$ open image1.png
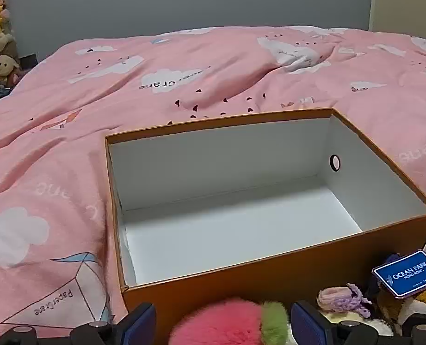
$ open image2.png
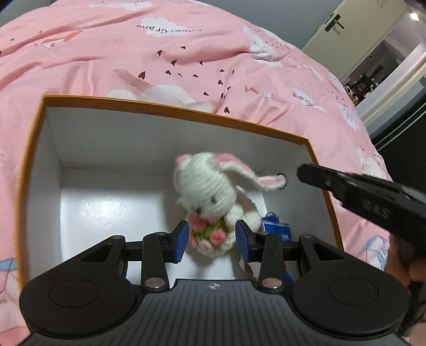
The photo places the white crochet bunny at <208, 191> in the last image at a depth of 16 cm.
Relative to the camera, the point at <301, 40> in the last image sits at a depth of 158 cm.
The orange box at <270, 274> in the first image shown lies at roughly 25 cm from the camera.
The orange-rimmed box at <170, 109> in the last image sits 15 cm from the camera.
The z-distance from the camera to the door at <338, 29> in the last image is 130 cm.
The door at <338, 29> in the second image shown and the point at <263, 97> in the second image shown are 202 cm apart.
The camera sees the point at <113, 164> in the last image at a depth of 21 cm.
